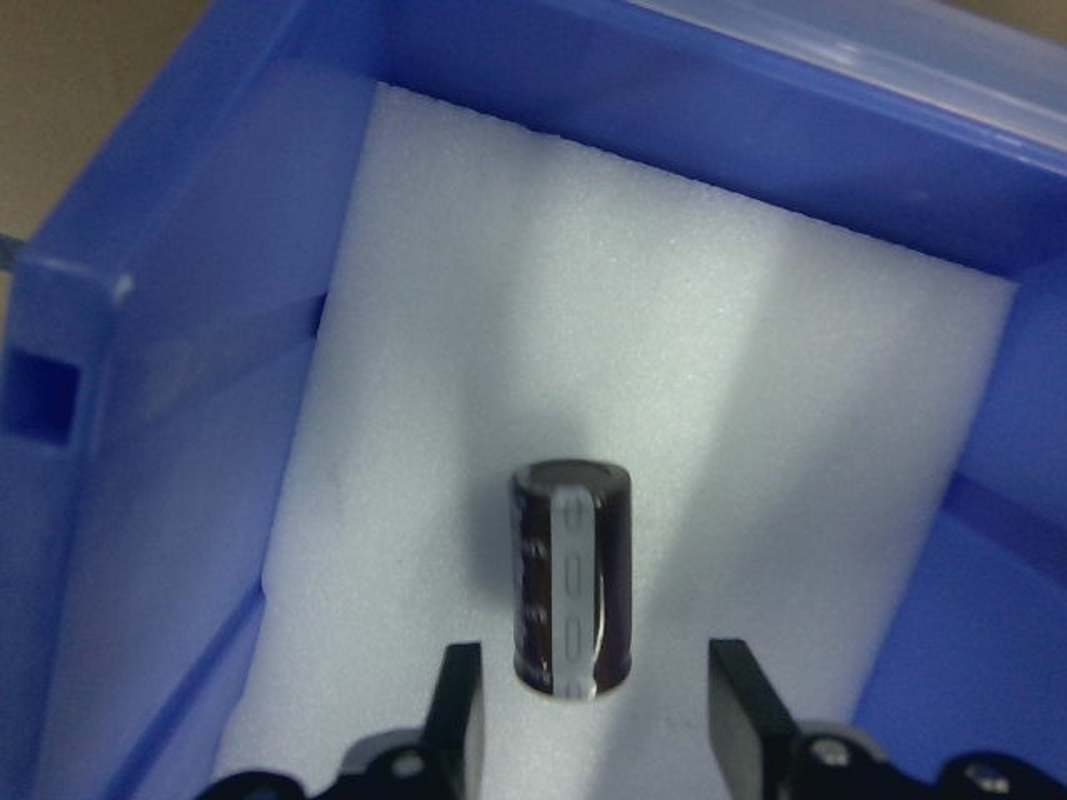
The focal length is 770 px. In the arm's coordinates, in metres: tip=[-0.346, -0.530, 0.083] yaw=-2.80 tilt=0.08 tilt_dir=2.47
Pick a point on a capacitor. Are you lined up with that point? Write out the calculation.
Capacitor: at (569, 504)
Spot straight below the gripper: (580, 612)
Error right in the image ≈ -0.003 m
Error up in the image ≈ 0.029 m
Image right, in the arm's axes = (cos(yaw), sin(yaw)) = (cos(-2.80), sin(-2.80)) = (-0.942, -0.335)
Image up, in the arm's axes = (-sin(yaw), cos(yaw)) = (0.335, -0.942)
Move = error right × image right + error up × image up = -0.003 × (-0.942, -0.335) + 0.029 × (0.335, -0.942) = (0.013, -0.026) m
Target = tip + move = (-0.346, -0.530) + (0.013, -0.026) = (-0.333, -0.556) m
Distance to move = √(0.013² + (-0.026)²) = 0.029 m
Lined up (within 0.02 m)? 0.029 ≥ 0.02, so no
